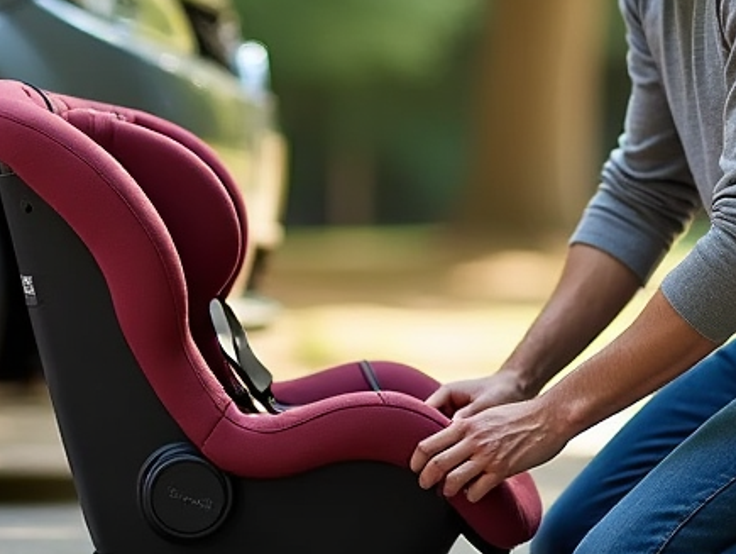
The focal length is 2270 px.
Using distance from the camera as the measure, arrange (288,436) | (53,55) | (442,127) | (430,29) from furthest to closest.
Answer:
(442,127) > (430,29) > (53,55) > (288,436)

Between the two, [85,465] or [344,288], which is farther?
[344,288]

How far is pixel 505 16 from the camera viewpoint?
19323 mm

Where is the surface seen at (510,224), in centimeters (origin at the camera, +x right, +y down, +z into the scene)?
(120, -44, 1914)

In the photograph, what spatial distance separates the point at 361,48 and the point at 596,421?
27.4 meters

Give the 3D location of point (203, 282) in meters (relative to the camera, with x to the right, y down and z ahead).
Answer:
(-0.29, 0.01, 3.99)

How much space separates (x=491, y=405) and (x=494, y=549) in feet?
0.77

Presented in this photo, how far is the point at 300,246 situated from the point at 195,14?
17338mm

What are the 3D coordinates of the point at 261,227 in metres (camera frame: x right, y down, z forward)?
(-0.28, -0.13, 6.00)

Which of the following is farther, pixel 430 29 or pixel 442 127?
pixel 442 127

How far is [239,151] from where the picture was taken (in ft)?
18.9

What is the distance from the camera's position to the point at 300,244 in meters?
24.0

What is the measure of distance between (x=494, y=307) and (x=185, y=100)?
288 inches

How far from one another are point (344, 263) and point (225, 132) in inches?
443

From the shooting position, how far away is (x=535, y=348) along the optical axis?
3.98m

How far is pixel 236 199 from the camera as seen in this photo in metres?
4.00

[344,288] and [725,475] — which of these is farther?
[344,288]

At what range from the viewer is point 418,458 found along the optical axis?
3589mm

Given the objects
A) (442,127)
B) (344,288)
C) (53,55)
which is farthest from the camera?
(442,127)

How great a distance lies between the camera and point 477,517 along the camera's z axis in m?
3.67

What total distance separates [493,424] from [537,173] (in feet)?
51.8

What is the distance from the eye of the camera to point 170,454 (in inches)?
144

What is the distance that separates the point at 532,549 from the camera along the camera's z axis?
4.23 metres
